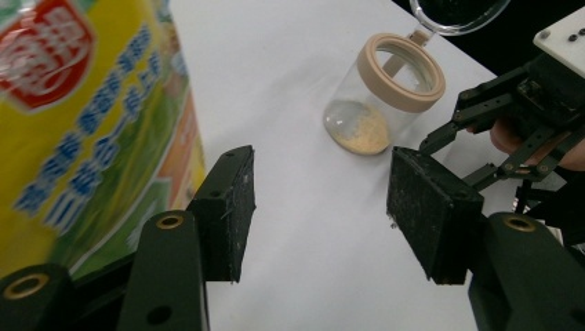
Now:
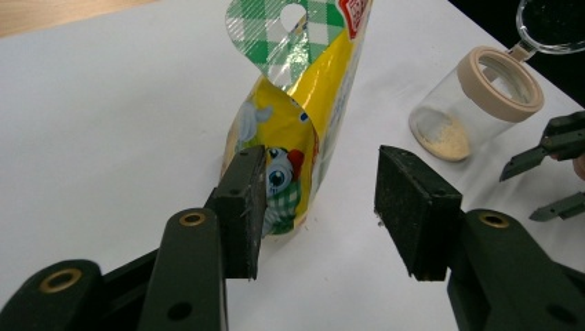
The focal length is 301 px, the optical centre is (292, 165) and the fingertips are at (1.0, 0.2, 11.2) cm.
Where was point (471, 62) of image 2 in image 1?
[368, 53]
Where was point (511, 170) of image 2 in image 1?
[426, 148]
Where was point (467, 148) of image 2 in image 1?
[386, 138]
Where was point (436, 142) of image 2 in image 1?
[353, 138]
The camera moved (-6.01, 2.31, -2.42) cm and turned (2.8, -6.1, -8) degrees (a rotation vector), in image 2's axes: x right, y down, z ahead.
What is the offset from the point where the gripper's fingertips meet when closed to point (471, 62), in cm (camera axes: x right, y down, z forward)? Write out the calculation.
In image 1: (368, 53)
Lens distortion: small
With the camera's turn undone = (368, 53) rotated by (-2.8, 6.1, 8) degrees = (416, 80)
Parallax in x = 416 - 471 = -55 px
Pixels from centre = 416 - 292 = 124 px
Depth = (focal length * move right - pixels from centre * move ahead) / parallax = (301 * (-6.01) - 124 * (-2.42)) / (-55) = (-1809.01 - (-300.08)) / (-55) = -1508.93 / (-55) = 27.4 cm
Right of the camera: about 16.4 cm
Down from the camera: about -9.5 cm
Offset = (right, down, depth) - fingertips = (16.4, -9.5, 27.4) - (1.0, 0.2, 11.2) = (15.4, -9.7, 16.2) cm
Between the fingers? no
